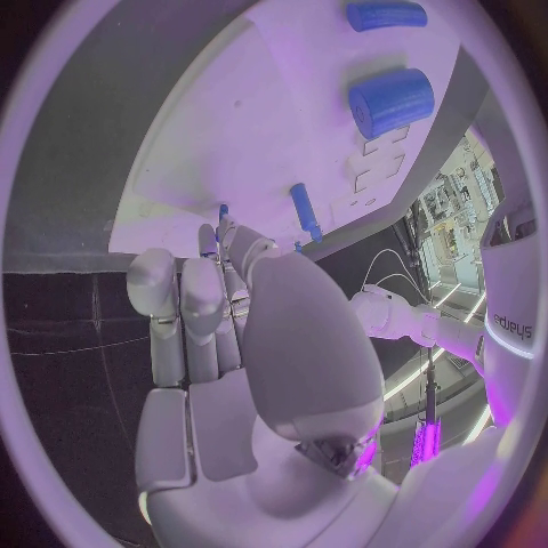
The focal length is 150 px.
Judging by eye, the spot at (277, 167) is 0.13 meters from the camera.
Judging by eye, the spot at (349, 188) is 0.20 meters from the camera.
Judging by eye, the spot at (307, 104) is 0.08 meters from the camera.
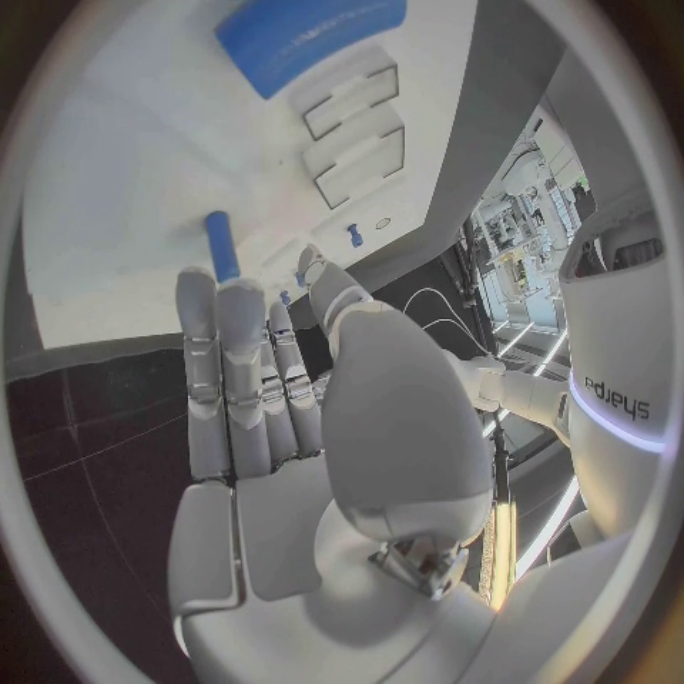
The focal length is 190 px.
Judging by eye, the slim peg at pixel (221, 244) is 0.10 meters from the camera.
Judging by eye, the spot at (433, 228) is 0.36 meters from the camera.
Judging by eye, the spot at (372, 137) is 0.10 meters from the camera.
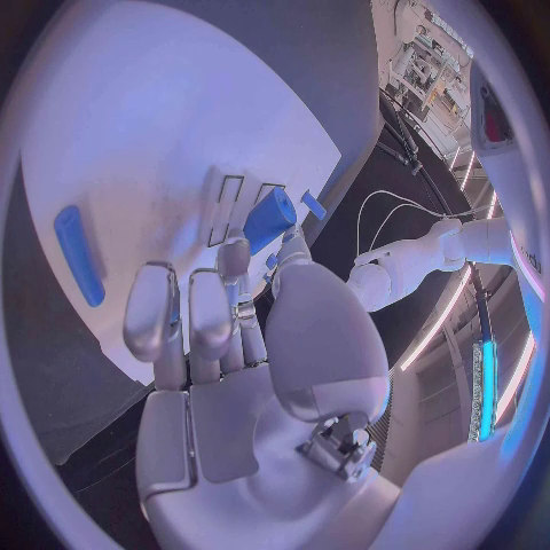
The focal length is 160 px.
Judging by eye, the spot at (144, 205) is 0.07 meters from the camera.
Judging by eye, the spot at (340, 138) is 0.21 meters from the camera.
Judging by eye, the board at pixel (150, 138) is 0.05 meters from the camera.
